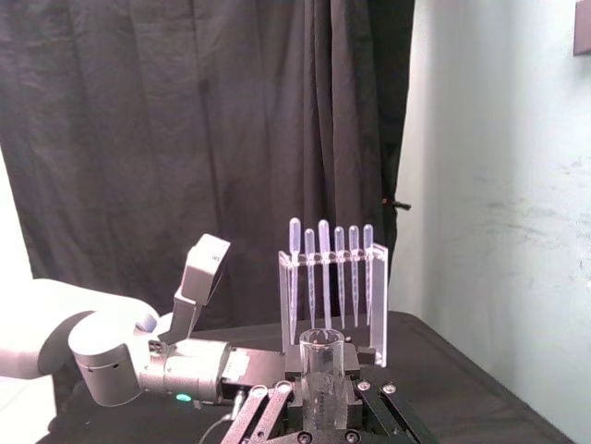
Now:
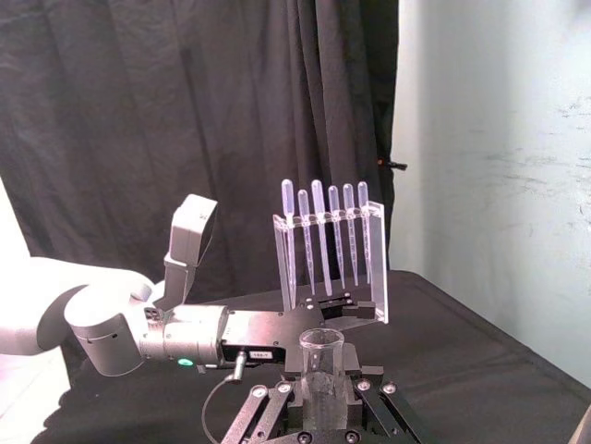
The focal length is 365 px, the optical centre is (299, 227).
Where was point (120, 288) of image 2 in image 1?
[125, 317]
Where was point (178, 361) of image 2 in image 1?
[176, 396]
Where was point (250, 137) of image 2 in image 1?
[259, 168]
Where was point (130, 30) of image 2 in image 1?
[153, 59]
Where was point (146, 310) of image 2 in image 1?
[150, 342]
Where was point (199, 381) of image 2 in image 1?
[194, 417]
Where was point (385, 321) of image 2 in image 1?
[382, 365]
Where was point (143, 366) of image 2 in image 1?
[139, 398]
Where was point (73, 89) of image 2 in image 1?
[92, 110]
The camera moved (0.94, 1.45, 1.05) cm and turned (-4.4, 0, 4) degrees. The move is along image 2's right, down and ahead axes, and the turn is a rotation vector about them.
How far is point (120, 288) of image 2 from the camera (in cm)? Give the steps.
Same point in image 1: (125, 317)
Lens distortion: small
Without the rotation = (125, 317) rotated by (4.4, 0, -4) degrees = (134, 299)
Disparity in x = 134 - 120 = 14 px
Pixels from centre = 134 - 299 = -165 px
Depth = (focal length × move right - pixels from centre × move ahead) / disparity = (365 × 0.94 - (-165) × 1.05) / 14 = (343.1 - (-173.25)) / 14 = 516.35 / 14 = 36.9 cm
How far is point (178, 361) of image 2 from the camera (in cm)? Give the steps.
Same point in image 1: (176, 396)
Lens distortion: small
Without the rotation = (176, 396) rotated by (4.4, 0, -4) degrees = (191, 371)
Disparity in x = 191 - 178 = 13 px
Pixels from centre = 191 - 299 = -108 px
Depth = (focal length × move right - pixels from centre × move ahead) / disparity = (365 × 0.94 - (-108) × 1.05) / 13 = (343.1 - (-113.4)) / 13 = 456.5 / 13 = 35.1 cm
